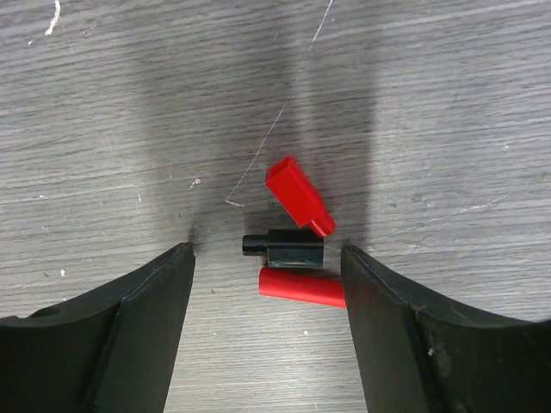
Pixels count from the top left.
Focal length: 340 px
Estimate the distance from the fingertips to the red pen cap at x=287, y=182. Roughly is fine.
approx. 4 centimeters
